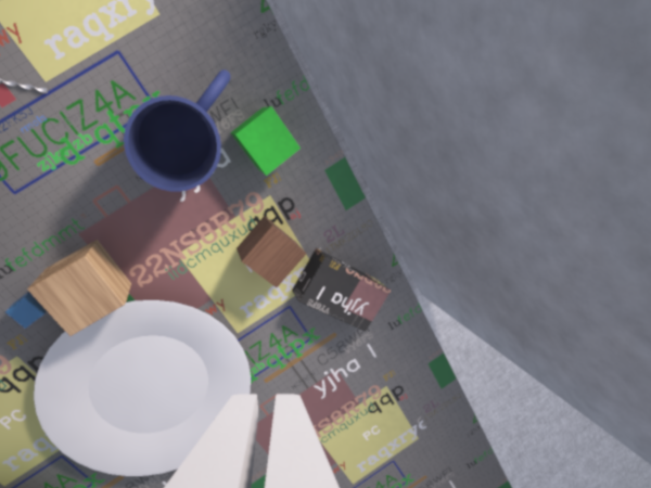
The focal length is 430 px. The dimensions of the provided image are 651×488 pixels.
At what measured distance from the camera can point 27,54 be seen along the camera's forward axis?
0.333 meters

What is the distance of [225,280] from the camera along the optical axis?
1.422ft

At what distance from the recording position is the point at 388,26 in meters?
0.698

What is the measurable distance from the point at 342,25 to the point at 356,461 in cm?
76.5

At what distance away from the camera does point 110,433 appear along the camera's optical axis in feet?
1.419

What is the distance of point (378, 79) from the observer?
838 millimetres

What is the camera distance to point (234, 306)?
0.445 m

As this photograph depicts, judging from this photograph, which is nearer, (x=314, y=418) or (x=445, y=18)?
(x=314, y=418)

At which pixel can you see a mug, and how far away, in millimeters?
[176, 139], 380 millimeters

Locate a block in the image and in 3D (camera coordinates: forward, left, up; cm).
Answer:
(270, 252), at (39.4, 5.1, -0.8)

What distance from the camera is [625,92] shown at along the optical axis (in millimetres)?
412

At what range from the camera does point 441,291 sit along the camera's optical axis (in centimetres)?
125.4

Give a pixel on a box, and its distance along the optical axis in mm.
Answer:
(340, 291), 440 mm

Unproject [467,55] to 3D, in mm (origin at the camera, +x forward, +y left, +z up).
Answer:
(575, -184, 245)

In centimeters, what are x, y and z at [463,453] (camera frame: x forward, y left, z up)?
(61.6, -20.0, -30.5)

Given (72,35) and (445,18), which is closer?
(72,35)

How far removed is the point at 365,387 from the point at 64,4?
1.601 ft

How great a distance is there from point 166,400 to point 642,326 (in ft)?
1.980

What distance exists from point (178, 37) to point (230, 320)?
272 millimetres

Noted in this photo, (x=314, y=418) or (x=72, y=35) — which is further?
(x=314, y=418)

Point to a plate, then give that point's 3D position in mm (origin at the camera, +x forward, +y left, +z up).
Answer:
[139,386], at (432, 195, -150)
